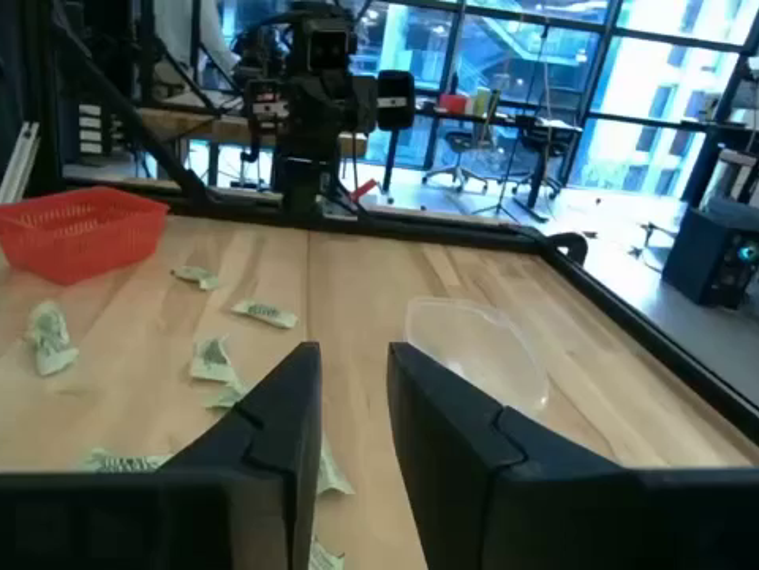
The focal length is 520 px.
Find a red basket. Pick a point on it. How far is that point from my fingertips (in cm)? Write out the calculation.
Where the fingertips would meet: at (365, 371), depth ≈ 10.9 cm
Red basket: at (51, 247), depth ≈ 47.6 cm
Ahead = object depth − fingertip depth = 47.6 − 10.9 = 36.7 cm
Right of the fingertips ≈ -25.5 cm
Down from the fingertips ≈ -5.1 cm
Distance = √(ahead² + right² + down²) = √(36.7² + (-25.5)² + (-5.1)²) = 45.0 cm
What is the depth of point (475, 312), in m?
0.546
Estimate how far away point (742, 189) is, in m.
3.380
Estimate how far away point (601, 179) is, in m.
4.355
